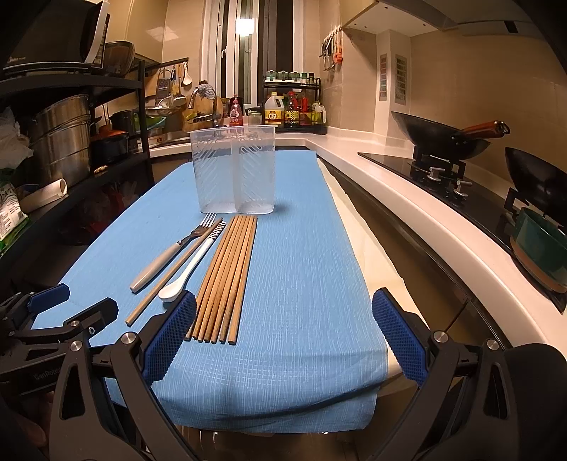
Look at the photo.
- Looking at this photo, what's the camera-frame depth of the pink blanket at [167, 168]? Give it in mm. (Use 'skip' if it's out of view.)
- skip
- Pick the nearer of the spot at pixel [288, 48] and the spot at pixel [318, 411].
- The spot at pixel [318, 411]
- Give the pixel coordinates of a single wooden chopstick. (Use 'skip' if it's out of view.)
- [170, 275]
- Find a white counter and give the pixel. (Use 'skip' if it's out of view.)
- [408, 213]
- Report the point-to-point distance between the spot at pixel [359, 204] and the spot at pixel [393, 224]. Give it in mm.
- About 102 mm
